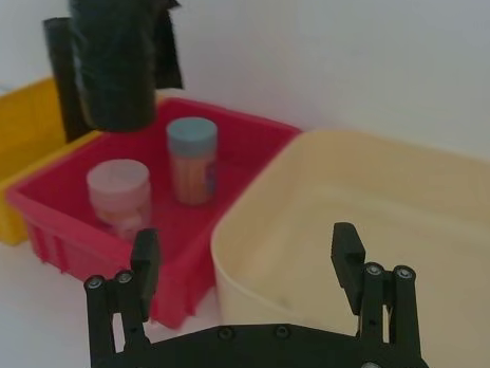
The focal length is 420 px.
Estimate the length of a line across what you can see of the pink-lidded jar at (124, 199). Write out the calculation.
Physical span ≈ 5.3 cm
Edge pixels: (90, 199), (150, 199)
Span in the image = 150 − 90 = 60 px
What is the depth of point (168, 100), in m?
0.51
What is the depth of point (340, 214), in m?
0.42
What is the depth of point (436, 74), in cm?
36.9
